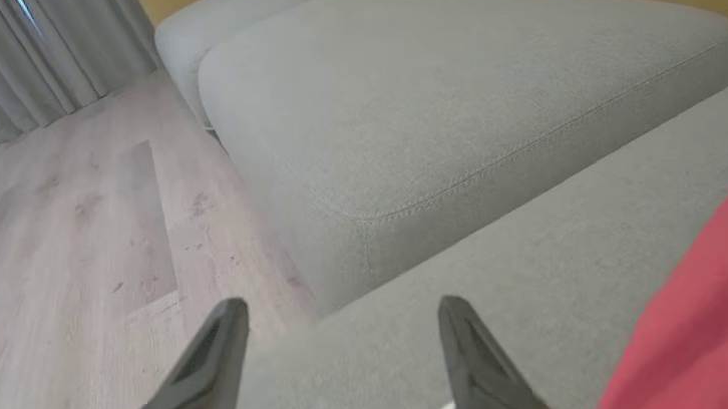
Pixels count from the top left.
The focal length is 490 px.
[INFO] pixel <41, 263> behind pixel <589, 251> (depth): 1.12 m
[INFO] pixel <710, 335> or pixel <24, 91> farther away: Pixel <24, 91>
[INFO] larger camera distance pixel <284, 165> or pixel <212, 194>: Pixel <212, 194>
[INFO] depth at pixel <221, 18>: 1.63 m
